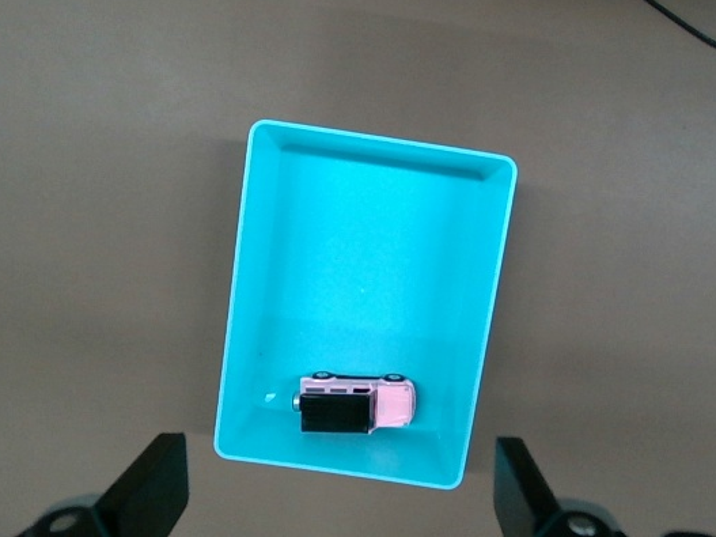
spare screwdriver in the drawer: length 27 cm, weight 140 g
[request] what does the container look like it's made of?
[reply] Plastic, by the look of it
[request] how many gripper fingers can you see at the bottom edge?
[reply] There are two gripper fingers visible.
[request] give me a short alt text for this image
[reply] A pink and black toy vehicle sits in a bright blue bin on a plain floor, seen from above between two gripper fingers.
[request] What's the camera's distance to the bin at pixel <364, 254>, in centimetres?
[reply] 57.7
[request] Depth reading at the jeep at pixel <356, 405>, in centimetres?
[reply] 55.1
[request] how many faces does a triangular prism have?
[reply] Five faces
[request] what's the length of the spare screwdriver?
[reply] 27 cm
